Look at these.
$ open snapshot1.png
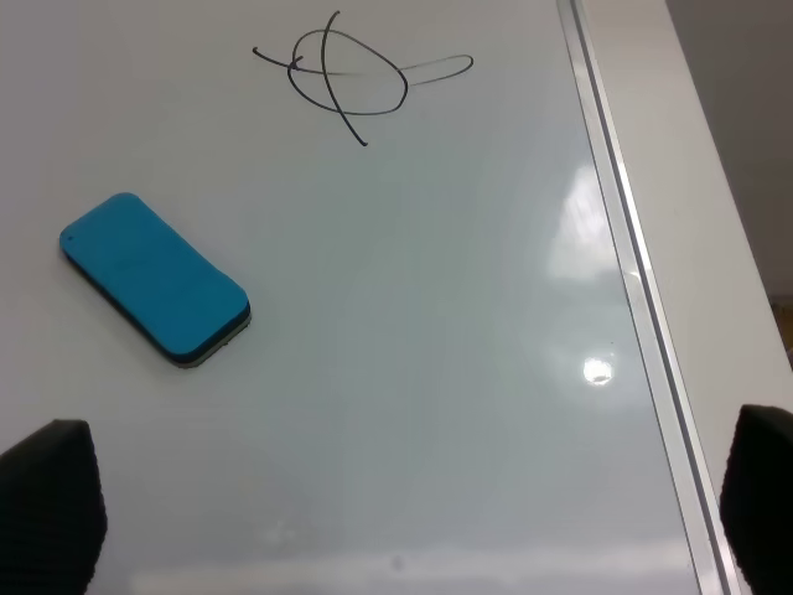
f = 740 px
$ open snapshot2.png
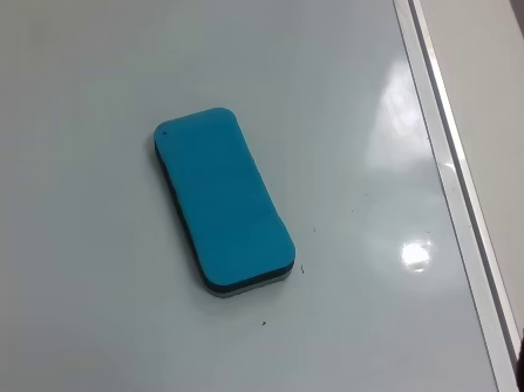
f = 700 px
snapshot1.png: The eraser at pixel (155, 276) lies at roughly 15.6 inches from the camera.
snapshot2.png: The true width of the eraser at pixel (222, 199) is 2.0 inches.
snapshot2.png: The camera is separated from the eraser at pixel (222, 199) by 15.2 inches.
